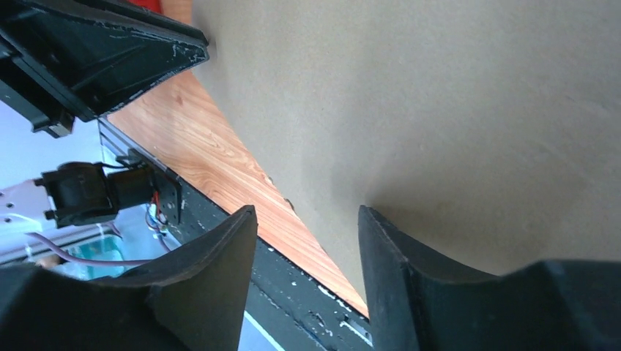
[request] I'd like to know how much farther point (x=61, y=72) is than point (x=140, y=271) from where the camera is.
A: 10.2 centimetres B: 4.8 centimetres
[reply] A
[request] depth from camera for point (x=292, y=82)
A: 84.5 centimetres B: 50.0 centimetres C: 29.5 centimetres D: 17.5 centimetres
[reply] D
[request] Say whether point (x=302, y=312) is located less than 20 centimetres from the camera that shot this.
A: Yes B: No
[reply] B
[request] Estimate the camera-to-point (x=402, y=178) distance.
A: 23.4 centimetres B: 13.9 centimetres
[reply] B
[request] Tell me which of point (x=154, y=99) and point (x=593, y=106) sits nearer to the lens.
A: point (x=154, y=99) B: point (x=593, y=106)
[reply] B
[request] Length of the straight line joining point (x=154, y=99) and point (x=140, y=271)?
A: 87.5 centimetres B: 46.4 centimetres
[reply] B
